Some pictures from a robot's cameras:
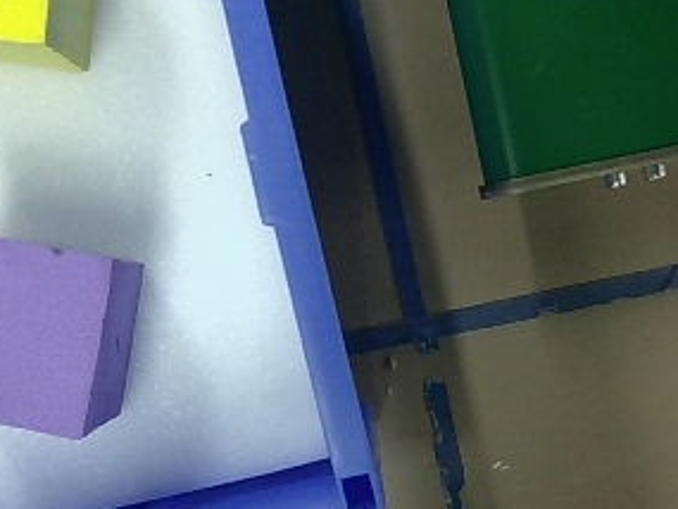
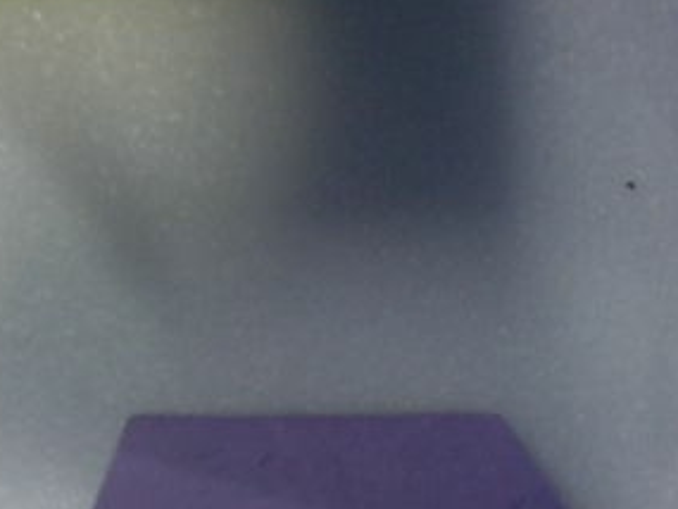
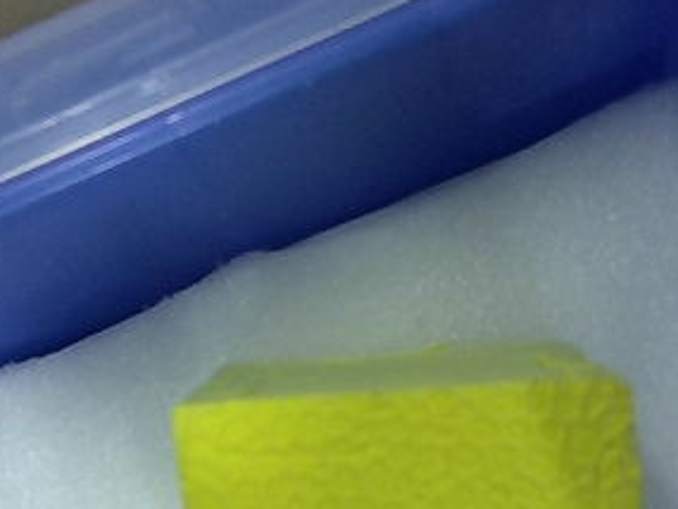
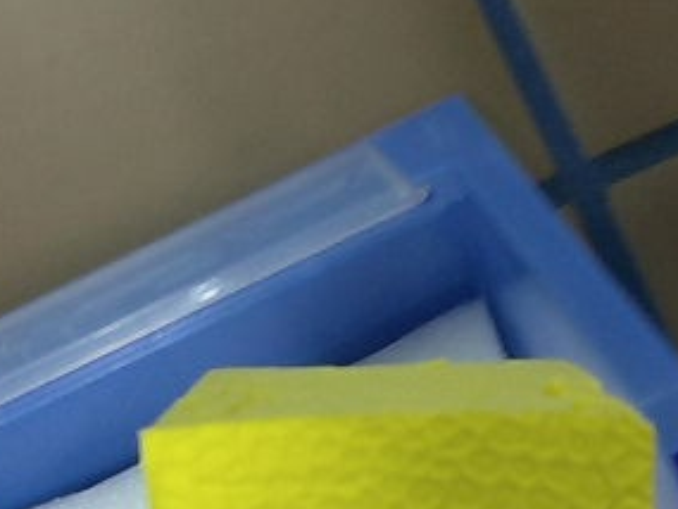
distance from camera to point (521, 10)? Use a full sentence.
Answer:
In camera coordinates, point (521, 10) has a depth of 35.8 centimetres.
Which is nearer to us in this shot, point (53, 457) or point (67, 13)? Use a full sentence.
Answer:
When point (53, 457) and point (67, 13) are compared by distance to the camera, the closer is point (53, 457).
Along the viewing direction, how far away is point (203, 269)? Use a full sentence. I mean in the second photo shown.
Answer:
The distance between the lens and point (203, 269) is 17.1 centimetres.
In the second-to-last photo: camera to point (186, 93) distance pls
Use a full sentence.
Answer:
The camera is separated from point (186, 93) by 16.8 centimetres.
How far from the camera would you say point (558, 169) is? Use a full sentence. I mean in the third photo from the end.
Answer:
Point (558, 169) is at a depth of 17.2 centimetres.
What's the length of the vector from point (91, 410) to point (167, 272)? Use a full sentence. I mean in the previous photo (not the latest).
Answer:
In the real scene, point (91, 410) and point (167, 272) are separated by 2.9 centimetres, point to point.
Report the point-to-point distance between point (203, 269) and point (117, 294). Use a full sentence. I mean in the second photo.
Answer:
Point (203, 269) and point (117, 294) sit about 1.4 centimetres from each other.
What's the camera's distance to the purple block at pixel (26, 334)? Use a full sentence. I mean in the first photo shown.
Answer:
The photo places the purple block at pixel (26, 334) at a depth of 35.2 centimetres.
